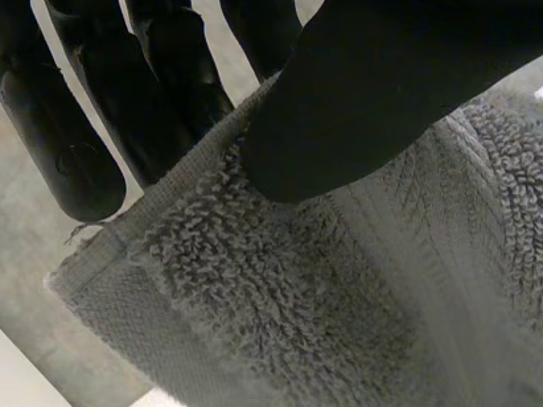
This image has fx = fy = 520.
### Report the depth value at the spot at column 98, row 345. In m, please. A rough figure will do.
0.72 m

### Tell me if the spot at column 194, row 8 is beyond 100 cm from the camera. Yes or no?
no

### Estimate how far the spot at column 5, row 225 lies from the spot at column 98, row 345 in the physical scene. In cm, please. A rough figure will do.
21 cm

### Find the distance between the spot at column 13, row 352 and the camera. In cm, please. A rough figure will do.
67 cm

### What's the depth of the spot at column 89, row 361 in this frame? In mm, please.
724 mm

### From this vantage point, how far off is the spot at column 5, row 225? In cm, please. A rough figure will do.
67 cm

